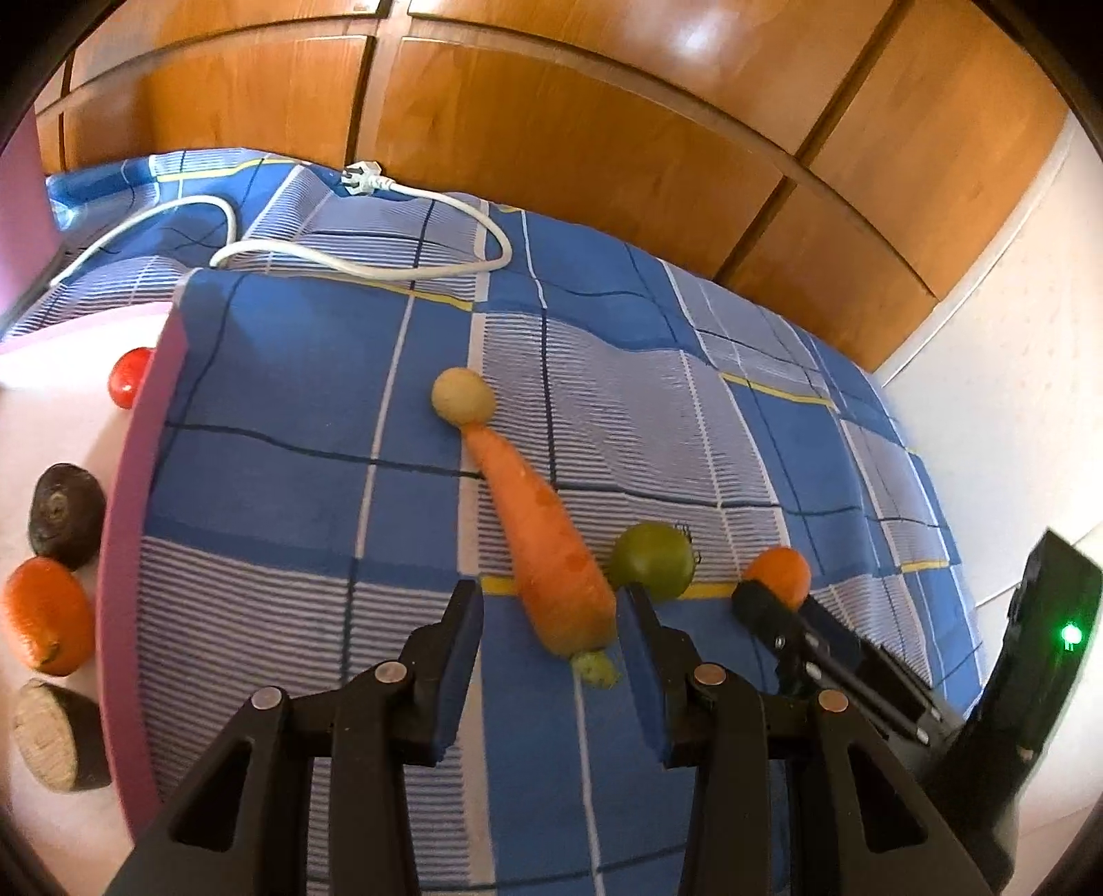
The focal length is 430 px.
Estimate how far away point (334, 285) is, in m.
0.183
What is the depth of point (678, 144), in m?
0.269
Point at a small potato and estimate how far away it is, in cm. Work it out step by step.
Position in the image: (461, 393)
Opposite edges: (431, 400), (493, 392)
Apparent size = sqrt((493 - 431)**2 + (400 - 392)**2) = 63 px
Real size ~ 2.6 cm
Depth = focal length * real size / apparent size = 430 * 2.6 / 63 = 17.7 cm
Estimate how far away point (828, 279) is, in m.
0.386
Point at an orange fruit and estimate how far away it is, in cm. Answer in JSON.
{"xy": [783, 571], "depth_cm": 16.8}
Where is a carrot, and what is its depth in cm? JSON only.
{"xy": [564, 592], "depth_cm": 13.0}
